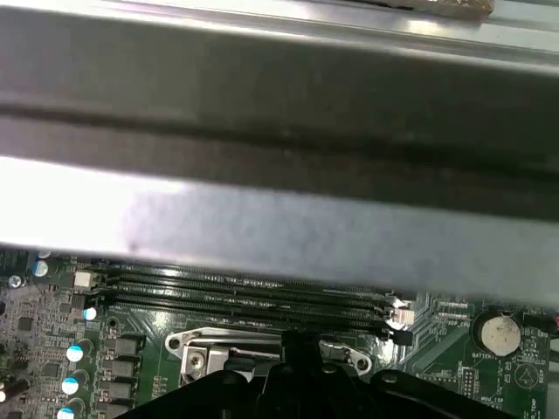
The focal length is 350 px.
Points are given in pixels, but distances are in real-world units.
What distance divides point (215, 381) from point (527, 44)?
254 mm

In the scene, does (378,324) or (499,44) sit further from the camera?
(499,44)

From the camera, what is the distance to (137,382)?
169 mm

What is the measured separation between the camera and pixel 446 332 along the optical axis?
175 mm

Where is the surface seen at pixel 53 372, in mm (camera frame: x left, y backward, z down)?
(109, -168, 78)

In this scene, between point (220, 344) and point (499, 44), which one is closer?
point (220, 344)

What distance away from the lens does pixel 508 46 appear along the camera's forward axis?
209 millimetres

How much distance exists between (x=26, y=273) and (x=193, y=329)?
0.290 ft

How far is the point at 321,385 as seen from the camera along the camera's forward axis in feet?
0.333

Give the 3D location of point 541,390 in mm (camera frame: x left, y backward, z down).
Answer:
(-134, -174, 90)

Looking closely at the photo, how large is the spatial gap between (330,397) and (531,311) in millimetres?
139

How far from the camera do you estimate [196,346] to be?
0.168 metres

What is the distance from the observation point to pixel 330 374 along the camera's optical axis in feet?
0.357

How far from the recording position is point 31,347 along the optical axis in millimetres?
169

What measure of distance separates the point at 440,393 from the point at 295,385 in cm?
4.1

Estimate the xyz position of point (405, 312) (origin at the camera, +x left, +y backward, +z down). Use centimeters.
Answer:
(-5.8, -15.7, 4.5)

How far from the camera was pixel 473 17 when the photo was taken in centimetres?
20.7

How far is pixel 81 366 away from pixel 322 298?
0.404 ft

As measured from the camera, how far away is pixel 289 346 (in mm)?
133

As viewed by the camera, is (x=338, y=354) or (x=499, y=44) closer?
(x=338, y=354)

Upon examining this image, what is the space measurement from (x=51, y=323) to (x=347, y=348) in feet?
0.481
